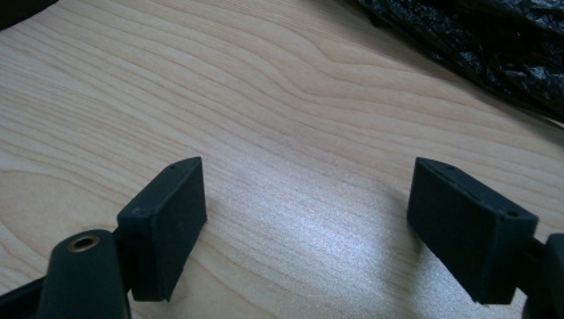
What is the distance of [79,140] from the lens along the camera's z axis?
0.398ft

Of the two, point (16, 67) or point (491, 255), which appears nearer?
point (491, 255)

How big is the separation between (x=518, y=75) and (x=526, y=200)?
0.053 meters

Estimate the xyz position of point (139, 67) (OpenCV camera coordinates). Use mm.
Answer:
(-70, -45, 142)

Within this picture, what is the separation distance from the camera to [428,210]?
82 millimetres

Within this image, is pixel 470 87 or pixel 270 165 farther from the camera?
pixel 470 87

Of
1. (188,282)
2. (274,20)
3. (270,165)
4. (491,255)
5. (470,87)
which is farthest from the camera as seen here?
(274,20)

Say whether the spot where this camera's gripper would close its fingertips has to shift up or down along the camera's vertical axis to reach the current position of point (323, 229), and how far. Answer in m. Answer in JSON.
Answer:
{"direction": "down", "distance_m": 0.019}

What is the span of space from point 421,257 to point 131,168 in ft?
0.372

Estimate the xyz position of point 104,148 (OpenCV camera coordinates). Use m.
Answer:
(-0.073, -0.004, 0.119)

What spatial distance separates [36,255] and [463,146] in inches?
6.56

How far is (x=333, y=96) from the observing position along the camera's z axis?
133mm

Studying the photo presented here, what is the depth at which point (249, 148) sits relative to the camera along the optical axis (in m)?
0.120

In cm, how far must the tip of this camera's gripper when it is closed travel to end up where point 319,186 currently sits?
0.7

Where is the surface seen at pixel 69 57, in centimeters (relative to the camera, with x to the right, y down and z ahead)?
(-10.7, -5.1, 14.5)

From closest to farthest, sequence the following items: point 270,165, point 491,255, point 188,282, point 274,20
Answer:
point 491,255 → point 188,282 → point 270,165 → point 274,20

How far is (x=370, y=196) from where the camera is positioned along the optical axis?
0.361 ft

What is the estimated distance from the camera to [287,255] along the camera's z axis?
99 mm

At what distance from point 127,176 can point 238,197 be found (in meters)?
0.045

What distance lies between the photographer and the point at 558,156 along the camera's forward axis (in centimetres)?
11.9

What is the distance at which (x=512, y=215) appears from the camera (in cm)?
6.1

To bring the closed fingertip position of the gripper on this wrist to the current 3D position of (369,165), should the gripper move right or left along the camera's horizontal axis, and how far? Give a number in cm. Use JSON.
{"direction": "right", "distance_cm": 2.6}

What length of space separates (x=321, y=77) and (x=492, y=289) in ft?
0.344

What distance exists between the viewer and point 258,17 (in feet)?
0.525

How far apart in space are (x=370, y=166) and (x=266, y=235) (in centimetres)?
4.9

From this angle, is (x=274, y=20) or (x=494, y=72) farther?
(x=274, y=20)

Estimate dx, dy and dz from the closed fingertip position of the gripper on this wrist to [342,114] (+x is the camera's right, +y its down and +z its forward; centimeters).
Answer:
(1.8, -2.6, 1.6)
